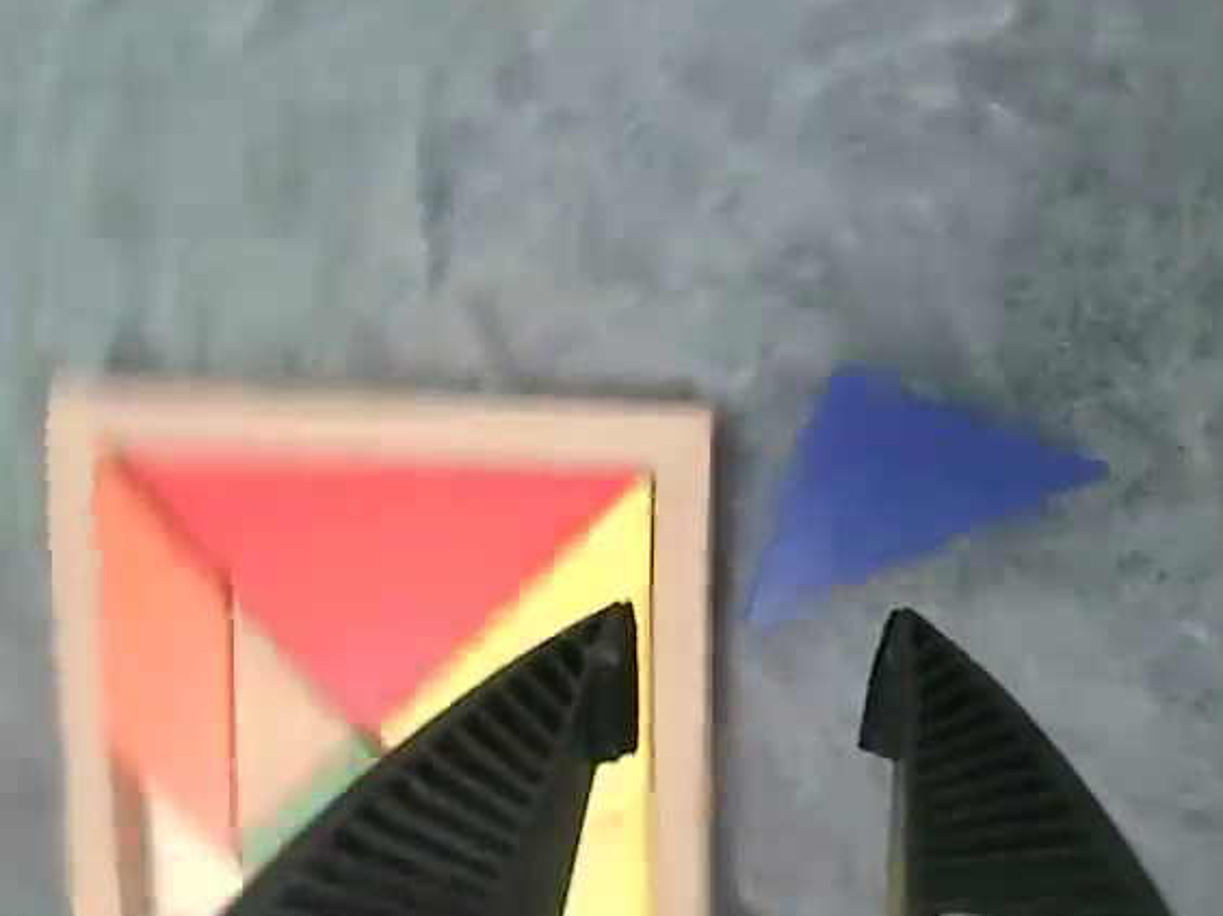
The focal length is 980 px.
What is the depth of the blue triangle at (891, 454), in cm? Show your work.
Physical span ~ 3.4 cm
Edge pixels: (854, 366), (932, 552)
Span in the image = sqrt((932 - 854)**2 + (552 - 366)**2) = 202 px
Depth = focal length * physical span / span in the image = 980 * 3.4 / 202 = 16.5 cm
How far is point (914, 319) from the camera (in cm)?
17.0
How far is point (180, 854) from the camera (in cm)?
19.6
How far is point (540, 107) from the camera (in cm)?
17.6
